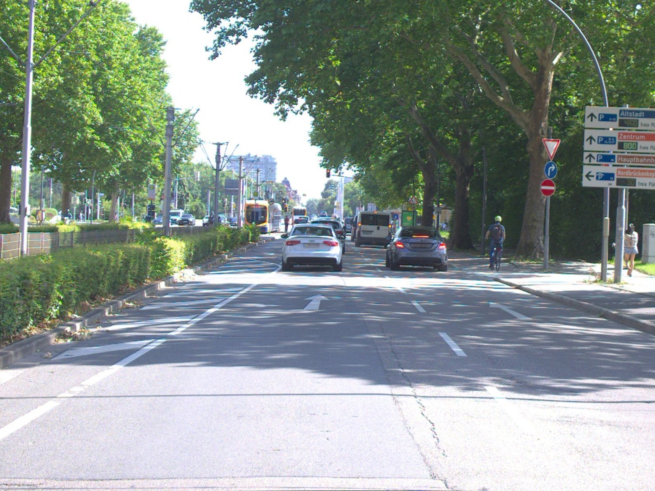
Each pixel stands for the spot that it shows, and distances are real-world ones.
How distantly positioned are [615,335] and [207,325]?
659 cm

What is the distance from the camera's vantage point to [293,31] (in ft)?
167

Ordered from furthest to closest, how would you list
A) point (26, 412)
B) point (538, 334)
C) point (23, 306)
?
point (538, 334) → point (23, 306) → point (26, 412)

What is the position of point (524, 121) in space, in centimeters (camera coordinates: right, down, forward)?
(766, -480, 5433)

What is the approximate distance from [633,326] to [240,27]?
33.0 metres

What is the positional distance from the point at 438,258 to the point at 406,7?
8.55m

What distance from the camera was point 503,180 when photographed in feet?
252

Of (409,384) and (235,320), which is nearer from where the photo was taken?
(409,384)

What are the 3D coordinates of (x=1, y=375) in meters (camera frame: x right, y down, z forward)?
(-3.22, 1.28, 13.89)

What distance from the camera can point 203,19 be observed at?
5283cm

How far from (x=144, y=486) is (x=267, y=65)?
46.8 meters

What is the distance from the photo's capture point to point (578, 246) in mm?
61377

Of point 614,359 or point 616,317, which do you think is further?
point 616,317

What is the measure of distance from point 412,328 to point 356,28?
3668cm

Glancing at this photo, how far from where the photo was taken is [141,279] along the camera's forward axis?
26.9 metres

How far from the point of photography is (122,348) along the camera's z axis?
17523 millimetres

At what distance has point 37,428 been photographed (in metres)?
10.7

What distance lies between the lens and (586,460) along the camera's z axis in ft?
32.4

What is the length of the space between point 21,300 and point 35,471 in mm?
7300

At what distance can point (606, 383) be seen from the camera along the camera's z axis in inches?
597

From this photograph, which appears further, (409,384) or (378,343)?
(378,343)

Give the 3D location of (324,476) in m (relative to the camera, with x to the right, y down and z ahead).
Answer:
(-0.02, 1.45, 8.84)

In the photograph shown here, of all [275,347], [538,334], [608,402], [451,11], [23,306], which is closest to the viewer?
[608,402]
